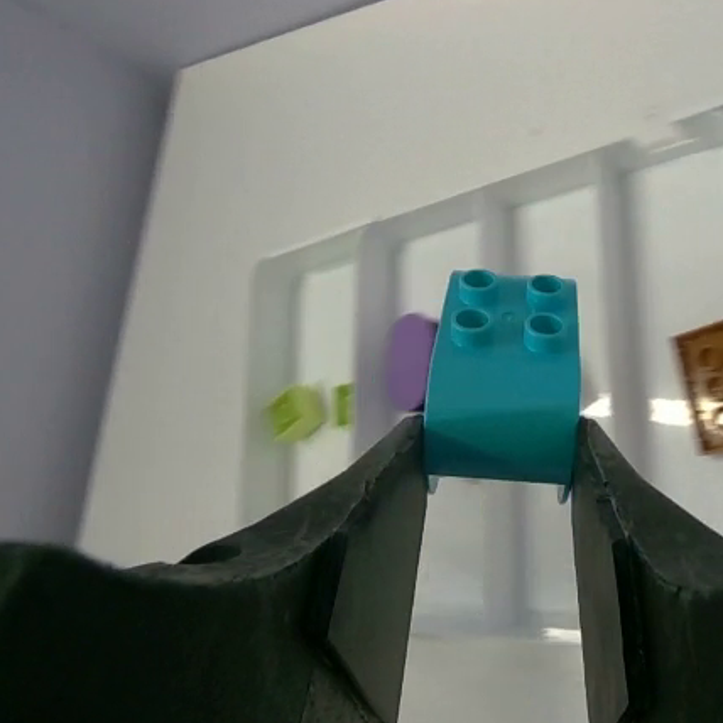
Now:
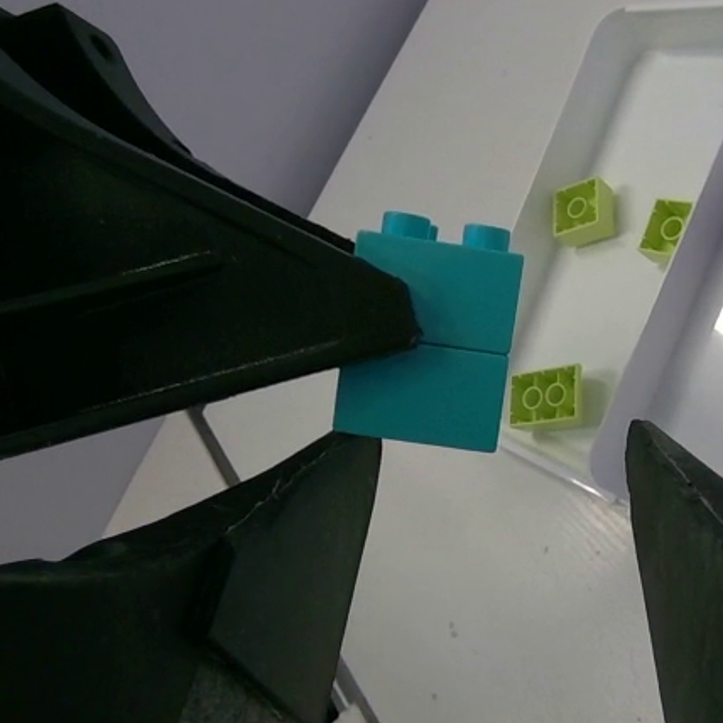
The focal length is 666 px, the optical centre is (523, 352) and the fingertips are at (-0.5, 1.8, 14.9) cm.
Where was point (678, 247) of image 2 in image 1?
[354, 419]
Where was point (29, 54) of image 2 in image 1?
out of view
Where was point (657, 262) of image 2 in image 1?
[350, 432]
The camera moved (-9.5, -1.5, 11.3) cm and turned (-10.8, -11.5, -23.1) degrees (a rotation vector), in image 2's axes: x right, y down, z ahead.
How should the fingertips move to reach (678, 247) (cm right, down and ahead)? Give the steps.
Match in image 1: (354, 419)
Lens distortion: small
Without the rotation = (354, 419) rotated by (10.8, 11.5, 23.1) degrees = (500, 252)
Disparity in x = 500 - 678 = -178 px
Pixels from centre = 500 - 523 = -23 px
Depth = (focal length × move right - pixels from centre × move ahead) / disparity = (666 × (-9.5) - (-23) × 11.3) / (-178) = (-6327 - (-259.9)) / (-178) = -6067.1 / (-178) = 34.1 cm
Right of the camera = (x - centre x) × depth / focal length = (678 - 523) × 34.1 / 666 = 7.9 cm
Down from the camera = (y - centre y) × depth / focal length = (247 - 352) × 34.1 / 666 = -5.4 cm
Offset = (right, down, depth) - fingertips = (7.9, -5.4, 34.1) - (-0.5, 1.8, 14.9) = (8.4, -7.2, 19.2) cm
Between the fingers? no
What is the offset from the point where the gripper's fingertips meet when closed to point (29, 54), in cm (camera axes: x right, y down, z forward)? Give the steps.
Match in image 1: out of view, so can't triangulate
Estimated depth ≈ 15.4 cm
Right of the camera ≈ -11.6 cm
Down from the camera ≈ -7.0 cm
Offset = (right, down, depth) - fingertips = (-11.6, -7.0, 15.4) - (-0.5, 1.8, 14.9) = (-11.1, -8.8, 0.5) cm
Between the fingers? no
